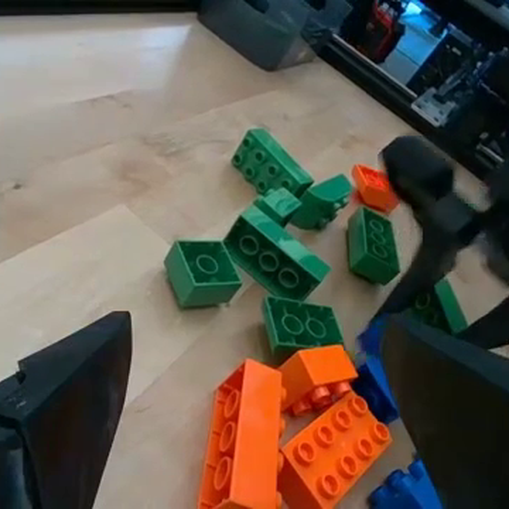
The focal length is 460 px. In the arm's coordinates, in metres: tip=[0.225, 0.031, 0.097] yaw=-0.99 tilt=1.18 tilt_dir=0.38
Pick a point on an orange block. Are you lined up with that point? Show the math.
Orange block: at (338, 446)
Where the gripper would land if it went straight down: (112, 488)
Gap right in the picture ~ 0.101 m
Gap up in the picture ~ 0.028 m
Picture right, in the arm's axes = (cos(yaw), sin(yaw)) = (cos(-0.99), sin(-0.99)) = (0.549, -0.836)
Picture up, in the arm's axes = (-sin(yaw), cos(yaw)) = (0.836, 0.549)
Move = gap right * picture right + gap up * picture up = 0.101 * (0.549, -0.836) + 0.028 * (0.836, 0.549) = (0.079, -0.069) m
Target = tip + move = (0.225, 0.031) + (0.079, -0.069) = (0.304, -0.038) m
Distance to move = sqrt(0.079**2 + (-0.069)**2) = 0.105 m
Lined up (within 0.02 m)? 0.105 >= 0.02, so no
